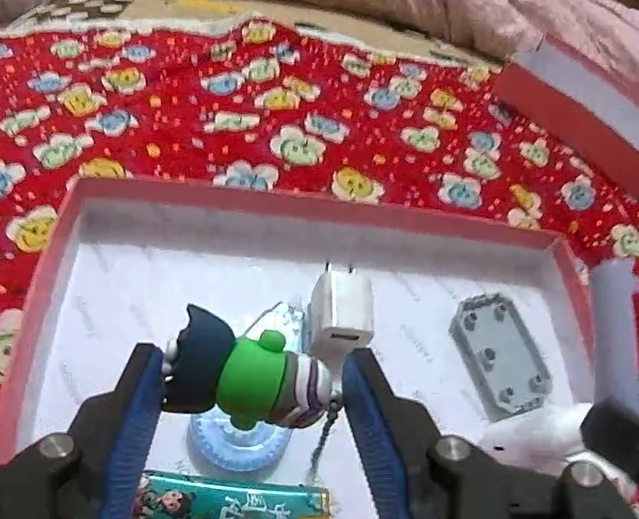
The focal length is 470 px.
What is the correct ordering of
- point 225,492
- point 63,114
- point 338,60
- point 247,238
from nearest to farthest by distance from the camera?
point 225,492, point 247,238, point 63,114, point 338,60

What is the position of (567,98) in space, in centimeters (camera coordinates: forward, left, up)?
(42.8, -27.1, 16.4)

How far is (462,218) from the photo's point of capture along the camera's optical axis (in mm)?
250

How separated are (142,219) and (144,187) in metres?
0.018

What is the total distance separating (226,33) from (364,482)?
17.54 inches

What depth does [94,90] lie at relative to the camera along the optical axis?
32.6 cm

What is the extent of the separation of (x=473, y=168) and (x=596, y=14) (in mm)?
649

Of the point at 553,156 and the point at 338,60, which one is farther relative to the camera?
the point at 338,60

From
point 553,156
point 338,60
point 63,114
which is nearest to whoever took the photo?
point 63,114

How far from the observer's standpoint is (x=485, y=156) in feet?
1.260

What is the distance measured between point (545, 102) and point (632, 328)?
39.4cm

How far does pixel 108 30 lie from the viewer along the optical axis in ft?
1.387

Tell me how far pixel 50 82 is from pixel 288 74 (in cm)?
21.7

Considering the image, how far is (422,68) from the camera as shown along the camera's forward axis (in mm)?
507

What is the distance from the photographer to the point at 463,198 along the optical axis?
326 millimetres

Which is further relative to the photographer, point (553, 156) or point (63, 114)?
point (553, 156)

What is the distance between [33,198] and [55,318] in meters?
0.089

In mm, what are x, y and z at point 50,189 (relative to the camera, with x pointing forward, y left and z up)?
(237, 155, 40)

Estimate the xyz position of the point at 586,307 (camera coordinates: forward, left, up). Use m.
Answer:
(0.241, -0.158, -0.029)

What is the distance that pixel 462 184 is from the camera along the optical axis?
0.340 meters

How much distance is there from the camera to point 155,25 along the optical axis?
448mm

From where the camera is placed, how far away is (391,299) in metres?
0.244

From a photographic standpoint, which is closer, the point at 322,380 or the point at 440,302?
the point at 322,380
